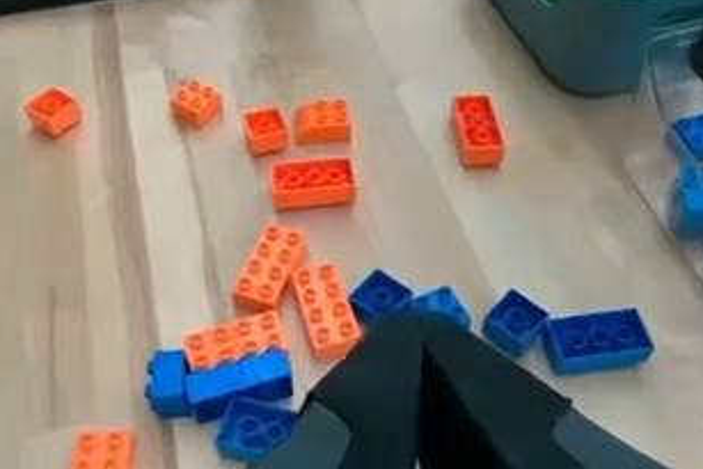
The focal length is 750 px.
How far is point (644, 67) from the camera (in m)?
0.639
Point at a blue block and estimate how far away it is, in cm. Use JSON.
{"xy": [598, 342], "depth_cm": 48.3}
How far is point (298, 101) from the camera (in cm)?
66.2
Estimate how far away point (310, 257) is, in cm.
55.0
